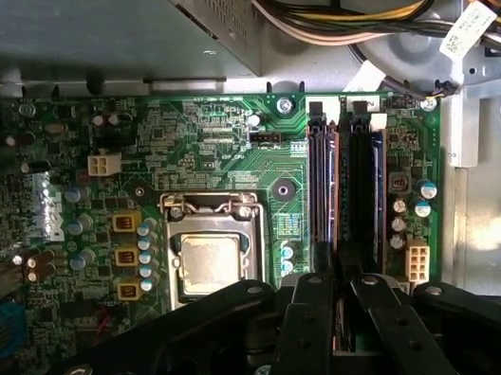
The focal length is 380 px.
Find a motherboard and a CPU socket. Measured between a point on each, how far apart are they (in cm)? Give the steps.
Motherboard: at (148, 203), depth: about 19.5 cm
CPU socket: at (215, 229), depth: about 19.2 cm
Gap in the image plane: about 3.8 cm
Depth gap = 19.5 - 19.2 = 0.3 cm
Total distance = sqrt(gap in the image plane^2 + depth gap^2) = sqrt(3.8^2 + 0.3^2) = 3.8 cm
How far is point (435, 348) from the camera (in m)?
0.077
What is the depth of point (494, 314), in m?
0.093
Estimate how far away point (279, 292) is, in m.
0.117
